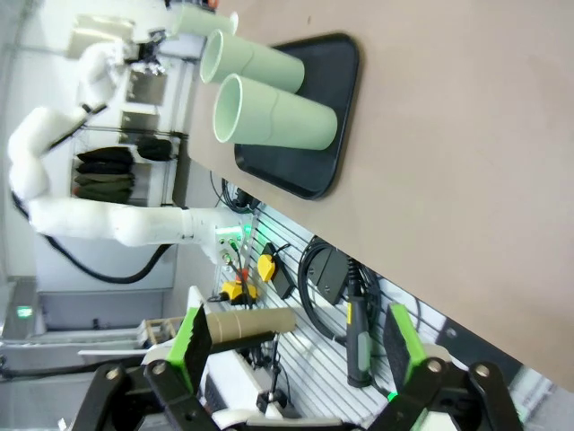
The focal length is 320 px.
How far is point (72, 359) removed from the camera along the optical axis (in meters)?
2.77

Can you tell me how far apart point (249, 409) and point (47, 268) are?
4157mm

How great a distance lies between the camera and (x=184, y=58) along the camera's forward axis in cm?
371.4

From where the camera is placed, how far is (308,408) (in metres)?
0.73

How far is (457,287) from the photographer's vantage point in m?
0.30

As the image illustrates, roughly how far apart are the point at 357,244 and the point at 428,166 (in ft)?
0.47

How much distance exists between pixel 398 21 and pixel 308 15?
0.22 m

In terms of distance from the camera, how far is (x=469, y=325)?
0.29 m

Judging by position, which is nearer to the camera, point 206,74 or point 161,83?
point 206,74

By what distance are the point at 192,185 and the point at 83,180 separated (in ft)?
4.61

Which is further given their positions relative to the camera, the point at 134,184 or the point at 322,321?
the point at 134,184

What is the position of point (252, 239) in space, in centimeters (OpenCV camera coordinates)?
(-10.4, 4.4, 95.5)

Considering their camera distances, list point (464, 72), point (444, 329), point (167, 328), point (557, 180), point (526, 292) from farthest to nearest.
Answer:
point (167, 328) > point (444, 329) > point (464, 72) > point (526, 292) > point (557, 180)

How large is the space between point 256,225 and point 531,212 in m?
0.77

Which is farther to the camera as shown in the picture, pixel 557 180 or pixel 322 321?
pixel 322 321

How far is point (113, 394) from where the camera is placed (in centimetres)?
8.2

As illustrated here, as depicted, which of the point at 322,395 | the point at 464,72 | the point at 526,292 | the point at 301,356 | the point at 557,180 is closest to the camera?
the point at 557,180

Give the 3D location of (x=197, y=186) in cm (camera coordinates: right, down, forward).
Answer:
(-106.5, -45.0, 373.1)

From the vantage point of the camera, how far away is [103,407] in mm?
76

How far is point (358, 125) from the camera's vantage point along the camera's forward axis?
42.1cm

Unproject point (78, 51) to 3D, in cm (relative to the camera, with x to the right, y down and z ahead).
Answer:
(-262.6, -216.5, 305.6)

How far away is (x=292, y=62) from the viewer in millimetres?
504

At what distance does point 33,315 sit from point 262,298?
4026mm
